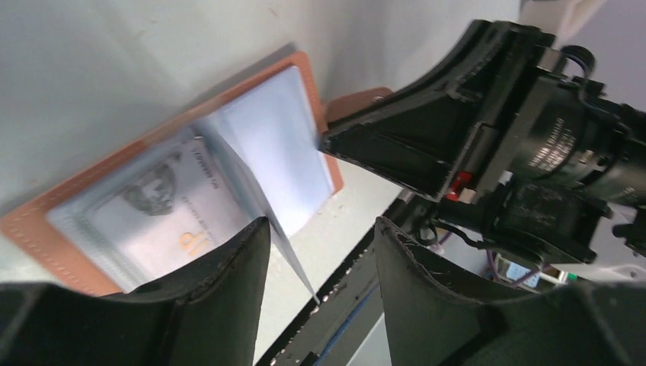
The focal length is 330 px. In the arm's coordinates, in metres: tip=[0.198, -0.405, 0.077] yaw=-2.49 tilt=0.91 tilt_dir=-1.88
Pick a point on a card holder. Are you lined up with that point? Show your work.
Card holder: at (46, 221)
Going straight down, the gripper lands at: (250, 189)
Offset right in the picture ≈ -0.089 m
Offset up in the picture ≈ 0.012 m, ignoring height (the point only appears below the landing spot because of the viewpoint)
Picture right, in the arm's axes = (cos(yaw), sin(yaw)) = (cos(-2.49), sin(-2.49)) = (-0.795, -0.606)
Picture up, in the arm's axes = (-sin(yaw), cos(yaw)) = (0.606, -0.795)
Move = offset right * picture right + offset up * picture up = -0.089 * (-0.795, -0.606) + 0.012 * (0.606, -0.795) = (0.078, 0.044) m
Goal = tip + move = (0.198, -0.405) + (0.078, 0.044) = (0.276, -0.361) m
Length of the move = sqrt(0.078^2 + 0.044^2) = 0.090 m
Lined up (within 0.02 m)? 0.090 >= 0.02, so no
